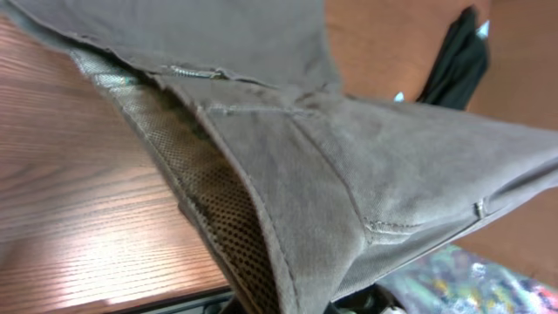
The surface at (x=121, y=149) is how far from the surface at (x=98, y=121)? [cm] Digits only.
4.2
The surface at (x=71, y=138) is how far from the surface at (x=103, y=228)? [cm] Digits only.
12.1
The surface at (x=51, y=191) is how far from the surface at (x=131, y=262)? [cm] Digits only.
13.8
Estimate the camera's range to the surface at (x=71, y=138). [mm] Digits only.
329
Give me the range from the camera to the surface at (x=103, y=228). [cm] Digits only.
36.5
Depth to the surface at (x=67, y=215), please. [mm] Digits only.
341
